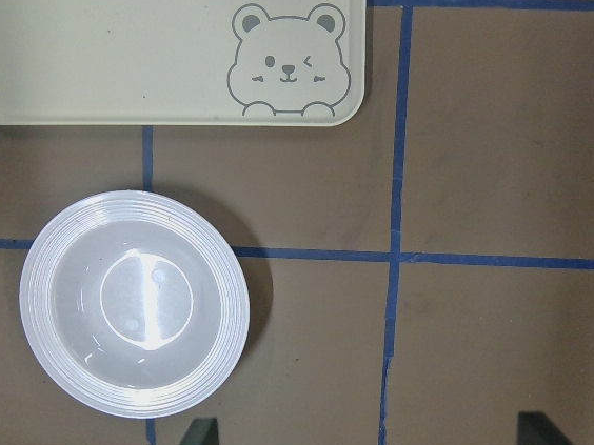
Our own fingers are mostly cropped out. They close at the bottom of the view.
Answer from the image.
(1) fingertips to the plate near (135, 302), forward component along the approach axis only?
Solution: 0.330 m
(2) Which way to the plate near (135, 302) from the tool tip, left or right?
Solution: left
